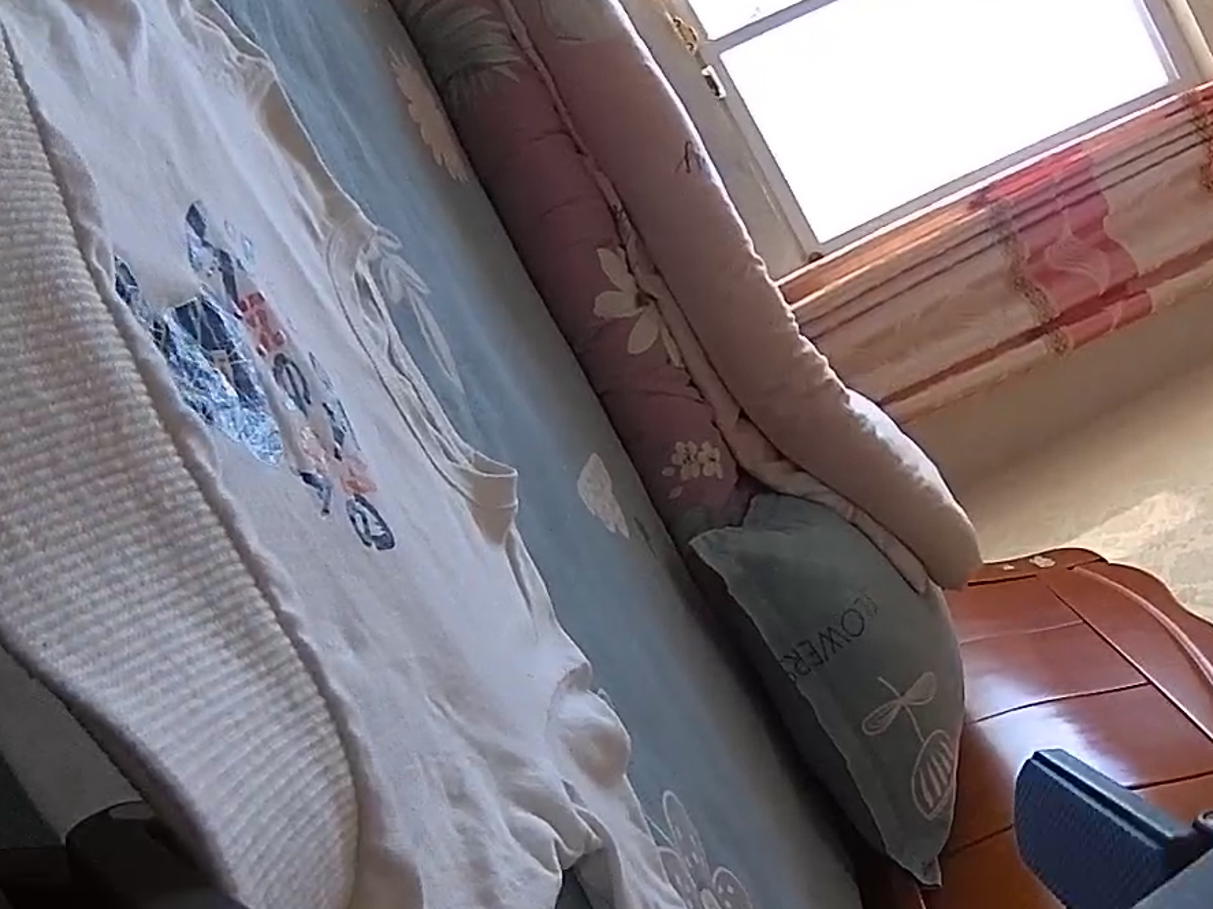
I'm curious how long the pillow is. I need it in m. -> 0.415
